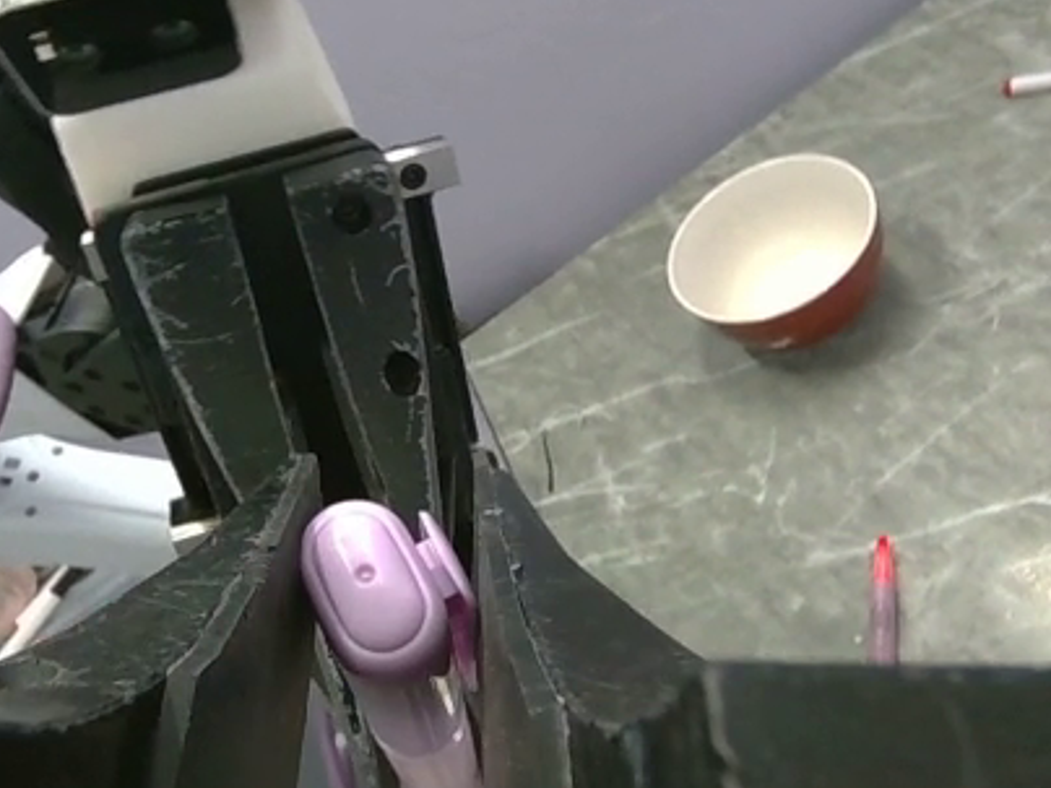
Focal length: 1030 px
depth at the slim reddish-pink pen: 46.7 cm
width of the small round bowl: 11.7 cm
the small round bowl z-depth: 59.3 cm
the slim reddish-pink pen at column 883, row 596 to the small round bowl at column 771, row 263 straight line: 20.8 cm
